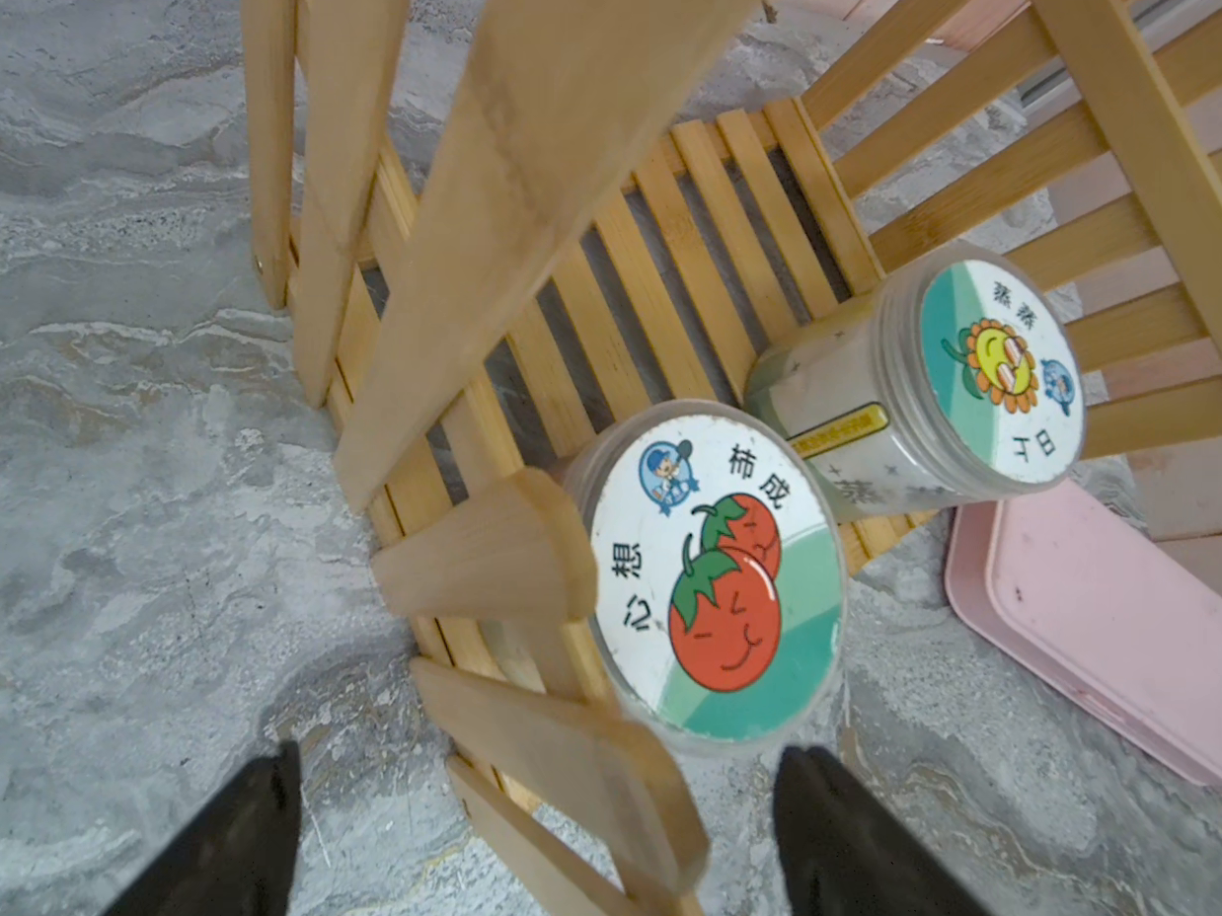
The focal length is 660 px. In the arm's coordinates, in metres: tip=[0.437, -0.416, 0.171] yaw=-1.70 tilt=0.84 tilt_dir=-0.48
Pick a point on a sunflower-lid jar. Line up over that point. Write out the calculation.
Sunflower-lid jar: pixel (991, 367)
Going straight down, the gripper lands at: (384, 685)
Offset right in the picture ≈ 0.173 m
Offset up in the picture ≈ 0.092 m
Picture right, in the arm's axes = (cos(yaw), sin(yaw)) = (cos(-1.70), sin(-1.70)) = (-0.129, -0.992)
Picture up, in the arm's axes = (-sin(yaw), cos(yaw)) = (0.992, -0.129)
Move = offset right * picture right + offset up * picture up = 0.173 * (-0.129, -0.992) + 0.092 * (0.992, -0.129) = (0.069, -0.183) m
Goal = tip + move = (0.437, -0.416) + (0.069, -0.183) = (0.506, -0.599) m
Distance to move = sqrt(0.069^2 + (-0.183)^2) = 0.196 m
Lined up before moving (within 0.02 m)? 0.196 >= 0.02, so no
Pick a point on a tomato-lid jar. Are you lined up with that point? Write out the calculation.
Tomato-lid jar: pixel (716, 572)
Going straight down, the gripper lands at: (384, 685)
Offset right in the picture ≈ 0.065 m
Offset up in the picture ≈ 0.030 m
Picture right, in the arm's axes = (cos(yaw), sin(yaw)) = (cos(-1.70), sin(-1.70)) = (-0.129, -0.992)
Picture up, in the arm's axes = (-sin(yaw), cos(yaw)) = (0.992, -0.129)
Move = offset right * picture right + offset up * picture up = 0.065 * (-0.129, -0.992) + 0.030 * (0.992, -0.129) = (0.021, -0.068) m
Goal = tip + move = (0.437, -0.416) + (0.021, -0.068) = (0.458, -0.484) m
Distance to move = sqrt(0.021^2 + (-0.068)^2) = 0.071 m
Lined up (within 0.02 m)? 0.071 >= 0.02, so no
